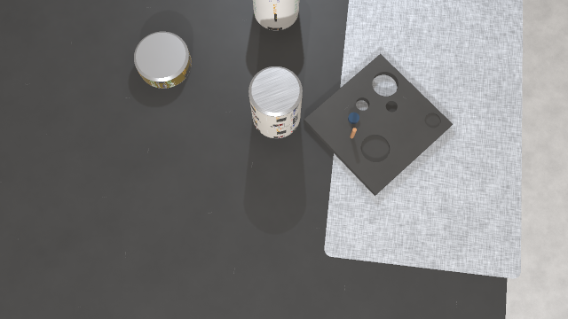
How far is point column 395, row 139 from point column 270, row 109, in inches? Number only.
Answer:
8.3
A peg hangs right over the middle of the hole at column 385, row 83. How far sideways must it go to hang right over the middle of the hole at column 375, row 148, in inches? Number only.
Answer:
4.2
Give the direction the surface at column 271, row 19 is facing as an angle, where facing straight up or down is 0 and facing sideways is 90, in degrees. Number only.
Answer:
90
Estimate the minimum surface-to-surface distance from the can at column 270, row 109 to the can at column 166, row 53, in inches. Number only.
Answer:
4.7
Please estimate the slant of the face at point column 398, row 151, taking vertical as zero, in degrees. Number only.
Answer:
90
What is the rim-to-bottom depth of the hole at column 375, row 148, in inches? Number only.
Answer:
0.2
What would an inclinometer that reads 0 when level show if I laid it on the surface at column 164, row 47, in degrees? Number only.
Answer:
0
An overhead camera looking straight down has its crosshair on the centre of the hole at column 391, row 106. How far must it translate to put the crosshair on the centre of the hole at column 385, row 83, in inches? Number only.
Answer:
1.5
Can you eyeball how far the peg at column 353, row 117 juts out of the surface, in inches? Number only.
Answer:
0.3
